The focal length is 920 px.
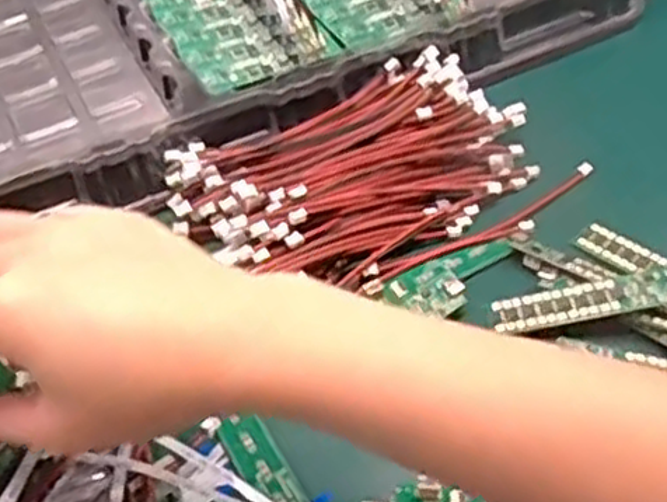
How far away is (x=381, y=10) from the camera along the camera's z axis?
1.754ft

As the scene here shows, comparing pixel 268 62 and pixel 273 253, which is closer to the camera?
pixel 273 253

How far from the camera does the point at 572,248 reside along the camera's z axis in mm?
426

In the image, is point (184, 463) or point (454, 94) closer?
point (184, 463)

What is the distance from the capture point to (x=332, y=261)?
415 millimetres

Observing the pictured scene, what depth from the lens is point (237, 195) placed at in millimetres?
423

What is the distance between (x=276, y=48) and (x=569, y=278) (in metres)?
0.217

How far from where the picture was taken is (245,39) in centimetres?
52.2

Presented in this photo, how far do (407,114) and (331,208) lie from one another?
6.7 centimetres

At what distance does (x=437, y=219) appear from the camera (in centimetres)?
43.3

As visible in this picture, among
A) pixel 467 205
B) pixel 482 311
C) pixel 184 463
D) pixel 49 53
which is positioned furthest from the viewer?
pixel 49 53

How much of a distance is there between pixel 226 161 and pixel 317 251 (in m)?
0.066

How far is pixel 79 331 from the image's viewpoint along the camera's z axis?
26.5cm

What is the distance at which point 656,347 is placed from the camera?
38.2 cm

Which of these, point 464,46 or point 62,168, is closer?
point 62,168

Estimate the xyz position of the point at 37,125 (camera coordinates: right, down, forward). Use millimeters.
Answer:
(-160, -68, 502)

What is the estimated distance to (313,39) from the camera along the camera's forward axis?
511 millimetres

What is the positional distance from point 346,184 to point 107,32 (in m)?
0.204

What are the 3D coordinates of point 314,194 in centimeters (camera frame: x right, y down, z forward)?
(-0.9, -2.7, 42.7)

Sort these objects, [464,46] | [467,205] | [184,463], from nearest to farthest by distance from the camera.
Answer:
[184,463], [467,205], [464,46]

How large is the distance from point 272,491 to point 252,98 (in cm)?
20.1

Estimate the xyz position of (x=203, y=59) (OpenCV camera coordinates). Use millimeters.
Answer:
(-72, -107, 513)

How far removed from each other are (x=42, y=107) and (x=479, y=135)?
0.241 metres
